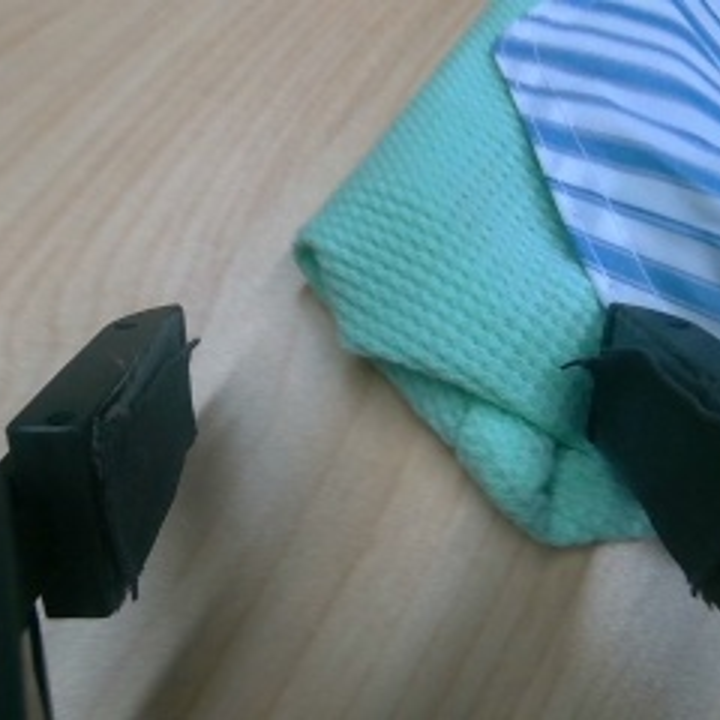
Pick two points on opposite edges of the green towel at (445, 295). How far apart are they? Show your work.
True size ≈ 3.8 cm
Edge pixels: (336, 320), (579, 266)
Apparent size = √((579 − 336)² + (320 − 266)²) = 249 px
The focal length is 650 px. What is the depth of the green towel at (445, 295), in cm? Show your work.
Depth = focal length × true size / apparent size = 650 × 3.8 / 249 = 9.9 cm
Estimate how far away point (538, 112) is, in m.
0.11
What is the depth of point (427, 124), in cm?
10.7
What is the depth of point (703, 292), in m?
0.10
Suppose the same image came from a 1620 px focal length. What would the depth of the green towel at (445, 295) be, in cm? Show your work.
Depth = focal length × true size / apparent size = 1620 × 3.8 / 249 = 24.7 cm
